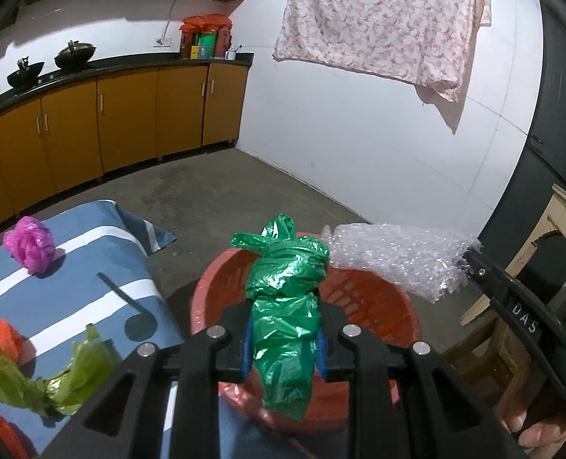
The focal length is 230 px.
How far away does the spot at pixel (191,136) sit from the point where this was shot in m? Leave out the unit.
1.57
how far is the spot at pixel (367,393) from the spot at pixel (436,225) in real life
(in m) Leave out the unit.
1.34
How far into the scene is the spot at pixel (367,393), counting from the camera in m? Leave out the unit.
0.05
What's the distance to the spot at pixel (435,123) from the camera position in m? Leave out the unit.
0.89
